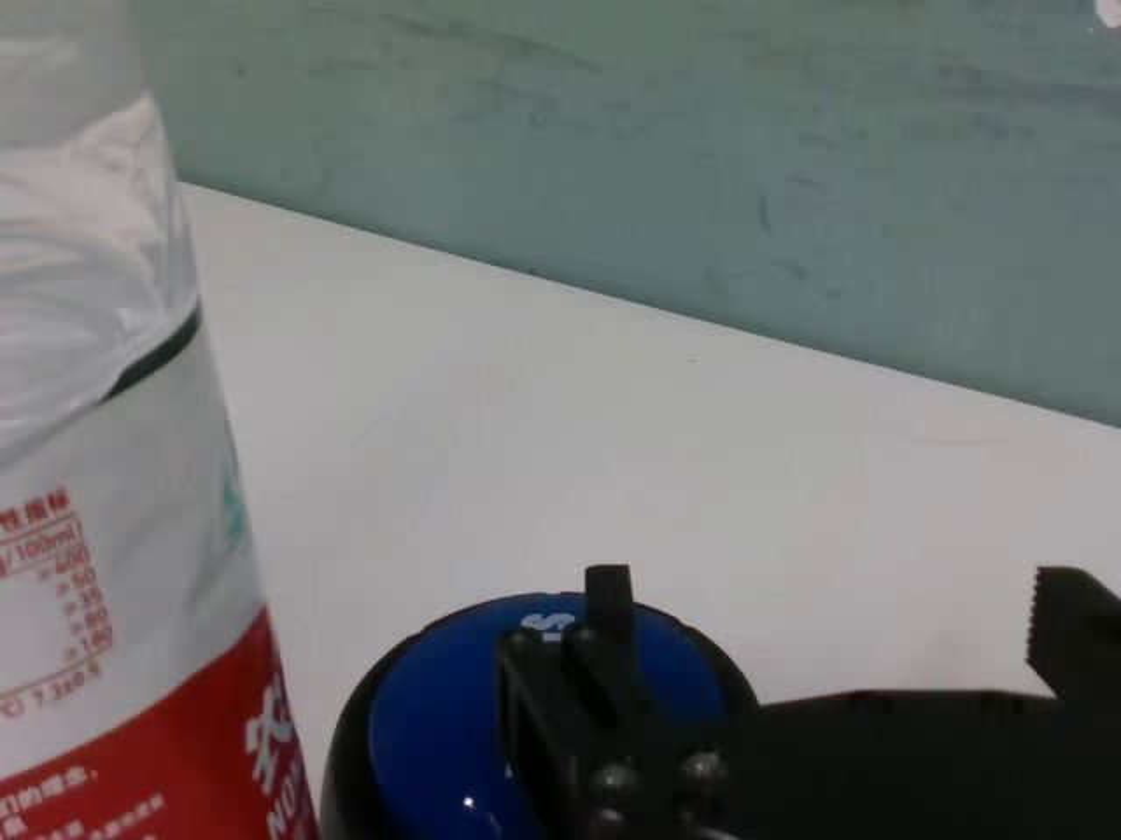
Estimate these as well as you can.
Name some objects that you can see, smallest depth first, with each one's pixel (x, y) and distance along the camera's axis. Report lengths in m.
1. clear plastic water bottle: [142, 686]; 0.113 m
2. blue and black lid: [417, 749]; 0.182 m

